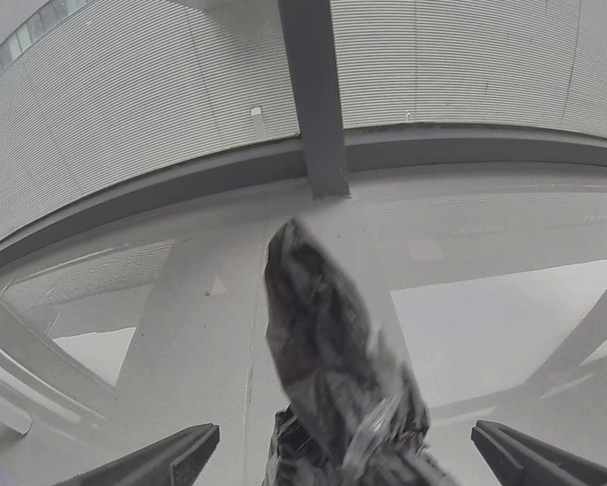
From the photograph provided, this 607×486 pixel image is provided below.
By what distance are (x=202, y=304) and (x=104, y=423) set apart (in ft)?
0.571

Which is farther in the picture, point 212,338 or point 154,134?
point 154,134

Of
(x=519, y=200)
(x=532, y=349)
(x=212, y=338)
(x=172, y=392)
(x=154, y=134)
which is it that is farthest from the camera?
(x=154, y=134)

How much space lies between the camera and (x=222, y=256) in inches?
15.28

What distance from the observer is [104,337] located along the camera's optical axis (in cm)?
31.1

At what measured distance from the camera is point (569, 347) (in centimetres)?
17.4

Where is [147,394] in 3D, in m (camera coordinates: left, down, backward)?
(0.165, 0.146, -0.236)

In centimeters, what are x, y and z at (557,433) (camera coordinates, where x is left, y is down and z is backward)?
(-20.0, 14.4, -12.5)

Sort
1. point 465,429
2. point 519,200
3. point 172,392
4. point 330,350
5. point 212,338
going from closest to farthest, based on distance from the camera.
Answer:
point 330,350
point 465,429
point 172,392
point 212,338
point 519,200

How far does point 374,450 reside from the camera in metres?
0.053

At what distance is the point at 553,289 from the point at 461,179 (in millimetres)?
270

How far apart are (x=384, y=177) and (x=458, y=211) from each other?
160mm

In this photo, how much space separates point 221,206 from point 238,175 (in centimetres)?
7.5

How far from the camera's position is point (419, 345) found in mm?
222

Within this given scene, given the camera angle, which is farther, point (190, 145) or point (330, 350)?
point (190, 145)

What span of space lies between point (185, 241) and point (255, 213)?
0.123 meters

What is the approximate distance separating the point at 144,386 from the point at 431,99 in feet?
2.135

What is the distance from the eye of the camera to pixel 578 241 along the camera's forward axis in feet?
0.897

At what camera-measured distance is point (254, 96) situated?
509 mm

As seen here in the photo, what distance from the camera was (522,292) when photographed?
23.7 cm

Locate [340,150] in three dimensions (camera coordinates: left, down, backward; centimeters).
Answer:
(-5.2, -13.8, -40.0)

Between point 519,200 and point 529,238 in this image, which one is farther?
point 519,200

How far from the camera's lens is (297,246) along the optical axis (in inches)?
3.37
